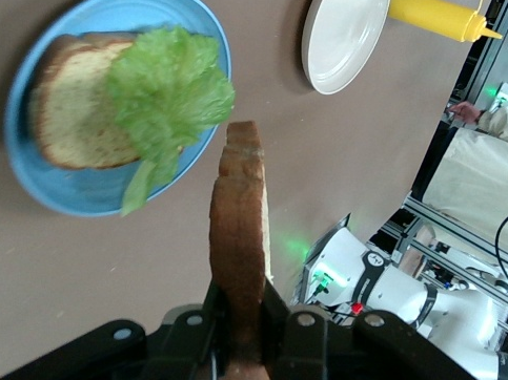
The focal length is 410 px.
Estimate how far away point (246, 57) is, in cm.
46.1
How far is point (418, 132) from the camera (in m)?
1.313
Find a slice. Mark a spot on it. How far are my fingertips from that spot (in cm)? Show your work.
Where the fingertips would meet: pixel (242, 287), depth ≈ 16.4 cm
Slice: pixel (72, 110), depth ≈ 29.5 cm
Forward = object depth − fingertip depth = 29.5 − 16.4 = 13.1 cm
Right of the fingertips ≈ -13.2 cm
Down from the fingertips ≈ -7.9 cm
Total distance = √(forward² + right² + down²) = √(13.1² + (-13.2)² + (-7.9)²) = 20.2 cm
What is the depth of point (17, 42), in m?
0.267
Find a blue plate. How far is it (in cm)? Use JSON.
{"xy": [133, 7], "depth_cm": 31.4}
